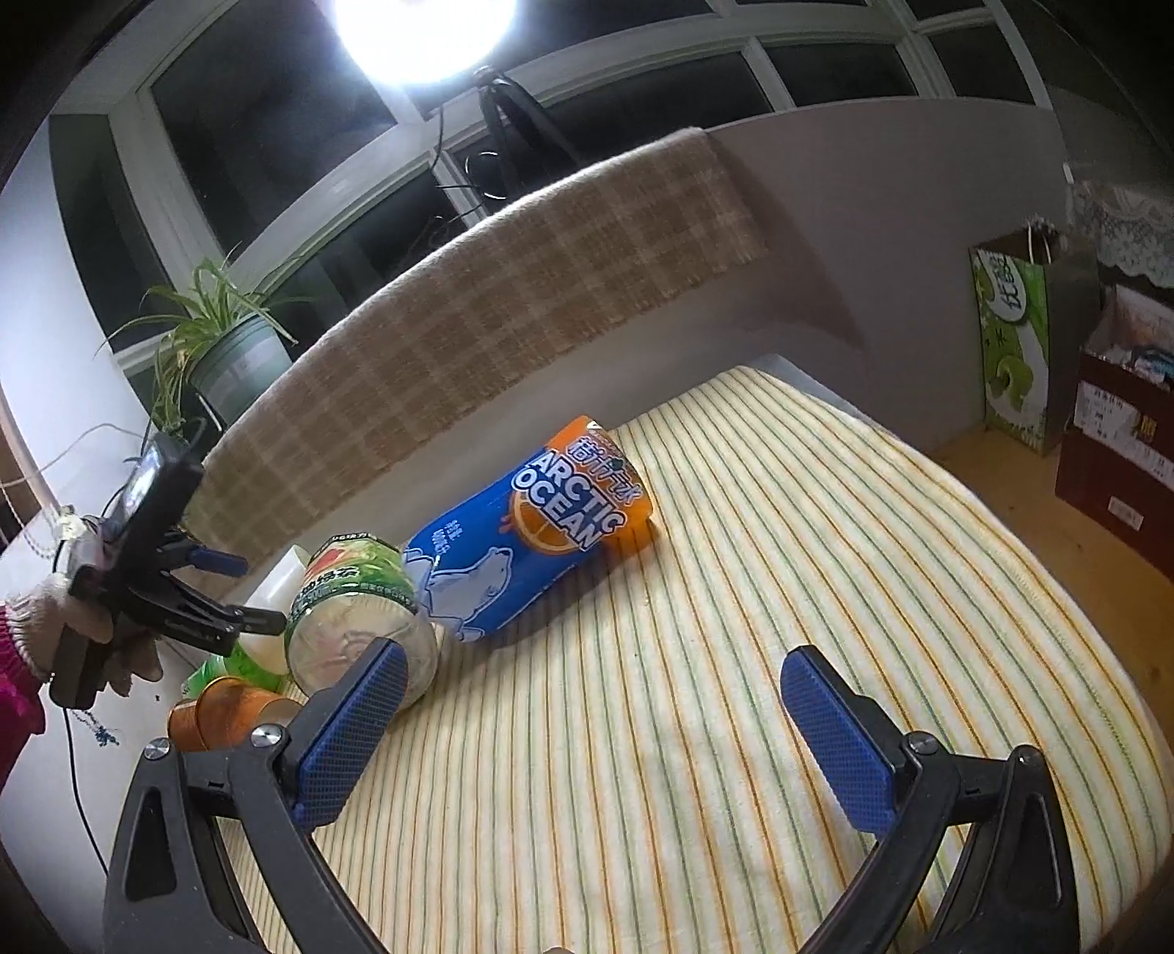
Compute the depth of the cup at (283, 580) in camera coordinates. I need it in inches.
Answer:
11.8
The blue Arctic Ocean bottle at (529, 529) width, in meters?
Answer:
0.058
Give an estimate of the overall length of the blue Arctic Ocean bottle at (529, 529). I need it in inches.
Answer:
4.8
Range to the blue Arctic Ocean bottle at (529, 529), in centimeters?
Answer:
21.1
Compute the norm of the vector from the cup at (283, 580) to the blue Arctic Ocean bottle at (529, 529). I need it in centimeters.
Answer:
24.0
